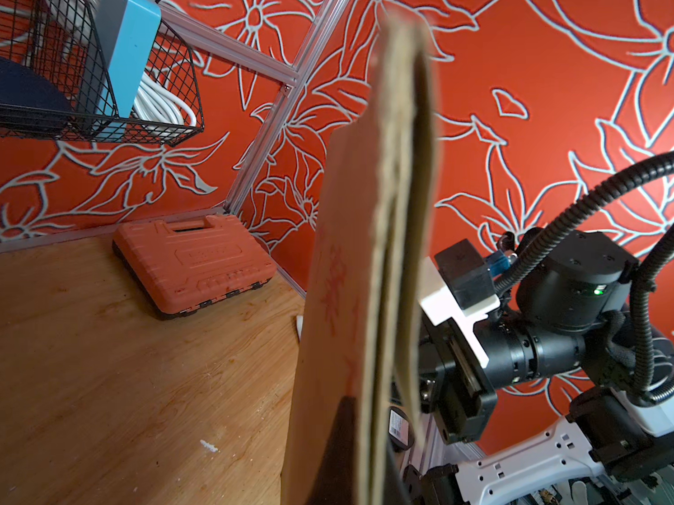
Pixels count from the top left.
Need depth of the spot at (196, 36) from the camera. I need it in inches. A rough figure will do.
Around 20in.
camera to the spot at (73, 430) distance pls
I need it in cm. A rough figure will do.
Around 40cm.
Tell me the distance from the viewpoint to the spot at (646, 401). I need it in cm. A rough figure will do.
Around 26cm.
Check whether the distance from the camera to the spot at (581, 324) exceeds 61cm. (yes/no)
No.
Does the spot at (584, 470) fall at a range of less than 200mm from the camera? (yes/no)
No.
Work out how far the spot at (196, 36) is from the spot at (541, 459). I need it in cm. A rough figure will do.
Around 82cm.
